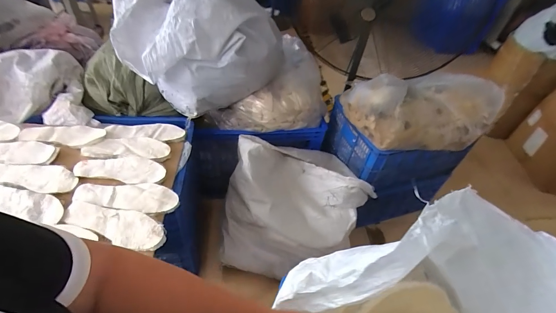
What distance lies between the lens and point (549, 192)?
1.801m

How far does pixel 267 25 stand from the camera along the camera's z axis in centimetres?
101.0

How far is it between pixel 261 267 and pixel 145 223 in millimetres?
569

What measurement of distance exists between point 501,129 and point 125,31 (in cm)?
233.3

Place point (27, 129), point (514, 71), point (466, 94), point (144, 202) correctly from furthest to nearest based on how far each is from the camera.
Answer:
point (514, 71)
point (466, 94)
point (27, 129)
point (144, 202)

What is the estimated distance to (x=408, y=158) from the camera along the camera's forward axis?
3.866 feet

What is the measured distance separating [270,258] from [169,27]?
87.8 cm

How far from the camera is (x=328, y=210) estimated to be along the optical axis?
1147 mm

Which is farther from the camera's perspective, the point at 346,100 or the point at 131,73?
the point at 346,100

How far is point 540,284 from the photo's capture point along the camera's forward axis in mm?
406

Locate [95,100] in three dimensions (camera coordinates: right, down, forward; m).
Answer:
(-0.655, -0.199, 1.021)

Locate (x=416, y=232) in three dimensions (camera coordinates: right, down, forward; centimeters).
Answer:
(17.3, 9.5, 35.4)

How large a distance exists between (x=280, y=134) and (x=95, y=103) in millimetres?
707

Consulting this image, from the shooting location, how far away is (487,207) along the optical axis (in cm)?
41.5

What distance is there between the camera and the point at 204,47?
3.007 ft

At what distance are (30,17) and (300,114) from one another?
1151mm

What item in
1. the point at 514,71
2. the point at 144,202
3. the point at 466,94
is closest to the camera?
the point at 144,202

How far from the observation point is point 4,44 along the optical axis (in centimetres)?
105.9

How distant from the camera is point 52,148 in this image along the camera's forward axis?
2.878 ft

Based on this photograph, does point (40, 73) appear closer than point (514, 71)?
Yes

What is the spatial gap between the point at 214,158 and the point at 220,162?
1.33 inches

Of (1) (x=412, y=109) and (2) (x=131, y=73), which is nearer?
(2) (x=131, y=73)

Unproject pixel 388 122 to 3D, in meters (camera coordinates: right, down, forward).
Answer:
(0.404, -0.124, 1.034)
